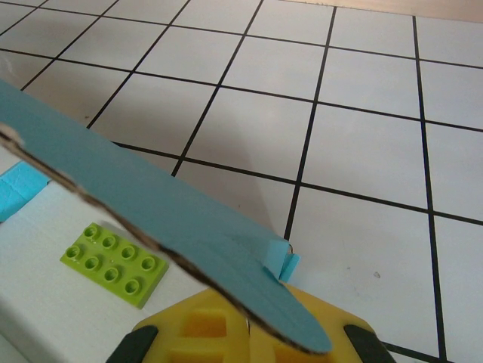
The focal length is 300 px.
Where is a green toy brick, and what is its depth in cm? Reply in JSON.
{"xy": [121, 266], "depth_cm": 19.1}
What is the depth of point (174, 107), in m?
0.291
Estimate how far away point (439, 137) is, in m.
0.263
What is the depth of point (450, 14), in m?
0.368
